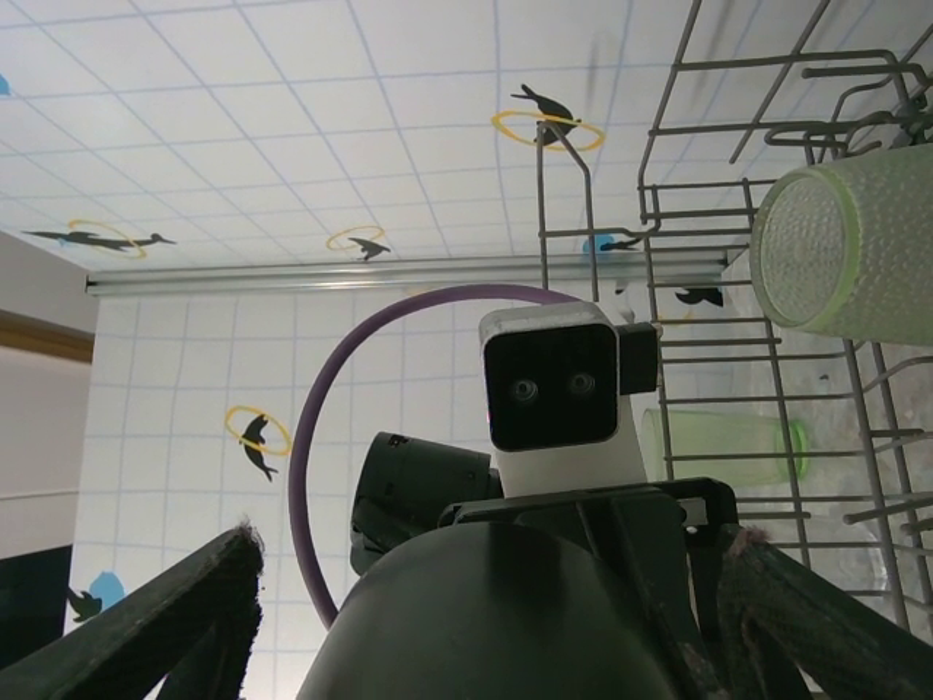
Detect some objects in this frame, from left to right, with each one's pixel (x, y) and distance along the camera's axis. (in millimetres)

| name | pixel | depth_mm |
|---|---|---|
| light green plastic cup | [741, 438] | 535 |
| light green plastic cup | [844, 247] | 174 |

